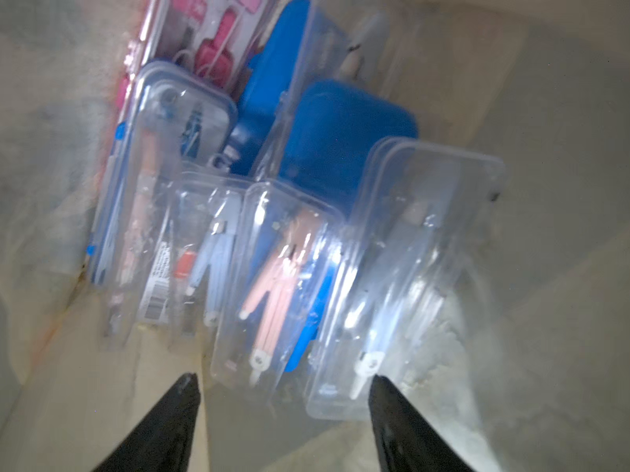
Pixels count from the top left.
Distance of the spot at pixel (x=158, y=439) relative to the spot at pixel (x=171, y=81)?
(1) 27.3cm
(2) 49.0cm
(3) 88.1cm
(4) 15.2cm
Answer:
(4) 15.2cm
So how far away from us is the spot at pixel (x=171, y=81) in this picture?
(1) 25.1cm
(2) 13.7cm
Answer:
(2) 13.7cm
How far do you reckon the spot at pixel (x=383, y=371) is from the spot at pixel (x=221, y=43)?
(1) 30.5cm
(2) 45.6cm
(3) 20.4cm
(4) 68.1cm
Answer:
(3) 20.4cm
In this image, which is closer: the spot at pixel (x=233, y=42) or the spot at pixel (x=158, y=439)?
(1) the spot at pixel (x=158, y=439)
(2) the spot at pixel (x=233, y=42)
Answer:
(1) the spot at pixel (x=158, y=439)
